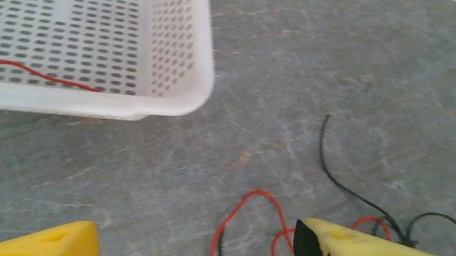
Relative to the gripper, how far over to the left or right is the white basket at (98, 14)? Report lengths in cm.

Left 10.8 centimeters.

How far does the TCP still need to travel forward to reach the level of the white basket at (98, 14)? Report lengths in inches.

12.4 inches.

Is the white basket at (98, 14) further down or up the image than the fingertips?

Up.

